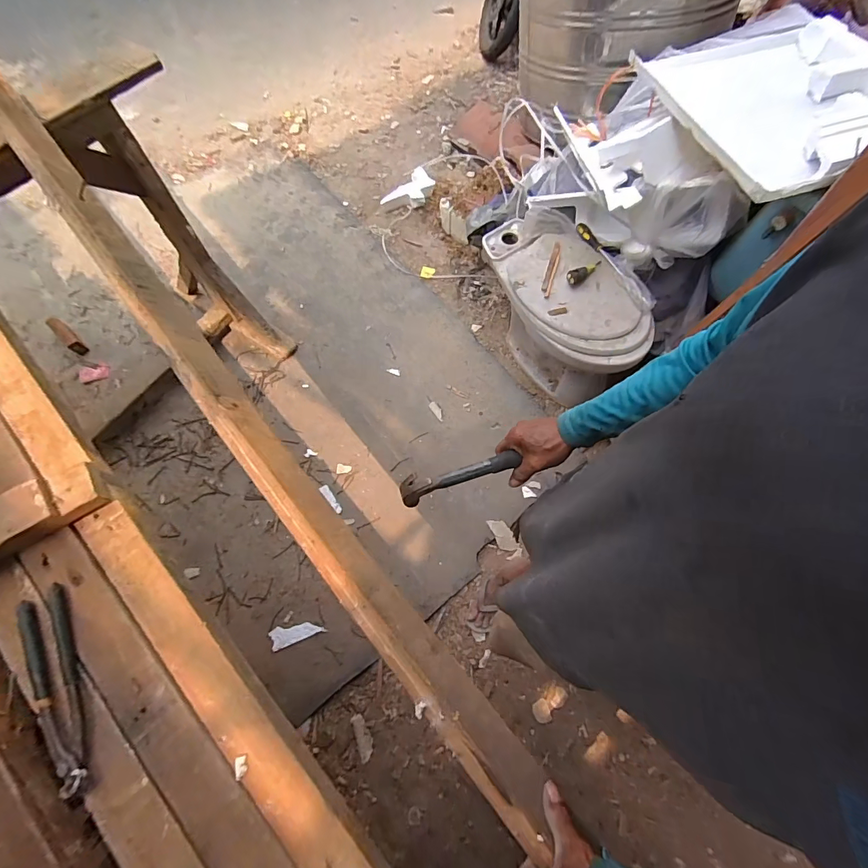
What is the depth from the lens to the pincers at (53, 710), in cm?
46.7
